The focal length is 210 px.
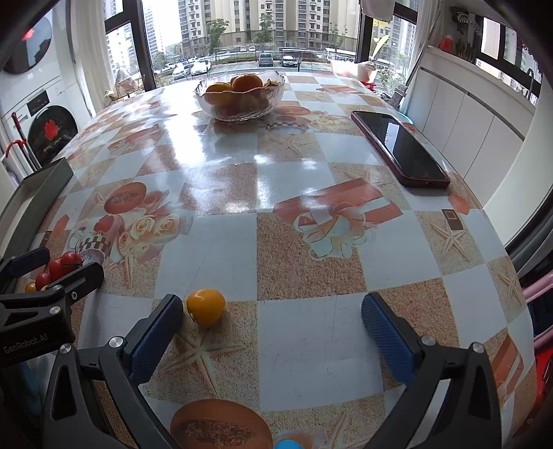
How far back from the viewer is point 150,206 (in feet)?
0.528

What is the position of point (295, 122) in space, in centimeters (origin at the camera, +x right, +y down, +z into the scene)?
(3.2, -14.7, 24.4)

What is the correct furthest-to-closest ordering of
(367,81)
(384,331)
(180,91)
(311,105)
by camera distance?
(367,81) → (180,91) → (311,105) → (384,331)

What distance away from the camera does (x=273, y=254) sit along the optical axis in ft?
0.434

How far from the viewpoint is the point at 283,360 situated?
0.095 meters

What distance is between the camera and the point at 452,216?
15.0cm

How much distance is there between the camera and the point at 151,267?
127mm

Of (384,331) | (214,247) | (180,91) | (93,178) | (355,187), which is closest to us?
(384,331)

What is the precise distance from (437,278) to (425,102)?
183.2 centimetres

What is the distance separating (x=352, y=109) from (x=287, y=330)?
1.106 ft

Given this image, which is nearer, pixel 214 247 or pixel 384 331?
pixel 384 331

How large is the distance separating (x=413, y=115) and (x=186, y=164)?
1.962 metres

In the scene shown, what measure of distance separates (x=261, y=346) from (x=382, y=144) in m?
0.230

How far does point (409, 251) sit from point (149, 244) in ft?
0.623

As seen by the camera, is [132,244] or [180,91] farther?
[180,91]

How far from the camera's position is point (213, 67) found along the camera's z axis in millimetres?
3184

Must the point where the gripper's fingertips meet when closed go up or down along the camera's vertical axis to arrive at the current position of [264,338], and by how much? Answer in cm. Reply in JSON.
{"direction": "down", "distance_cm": 1.8}

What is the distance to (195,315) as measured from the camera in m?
0.097

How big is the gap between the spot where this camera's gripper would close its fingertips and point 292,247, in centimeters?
3.3

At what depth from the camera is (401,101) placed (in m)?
1.211

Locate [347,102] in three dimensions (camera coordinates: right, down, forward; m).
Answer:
(0.134, -0.234, 0.302)

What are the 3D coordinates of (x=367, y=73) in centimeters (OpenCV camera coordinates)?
(65.4, -109.8, 100.8)

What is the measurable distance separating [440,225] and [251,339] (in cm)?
17.8

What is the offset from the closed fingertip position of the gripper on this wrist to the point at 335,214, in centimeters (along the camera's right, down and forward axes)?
(4.6, -5.2, 2.1)

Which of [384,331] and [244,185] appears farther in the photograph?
[244,185]

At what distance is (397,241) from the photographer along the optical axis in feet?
0.445

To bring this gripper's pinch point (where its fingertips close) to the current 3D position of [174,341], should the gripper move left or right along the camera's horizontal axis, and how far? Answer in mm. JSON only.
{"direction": "left", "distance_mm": 55}
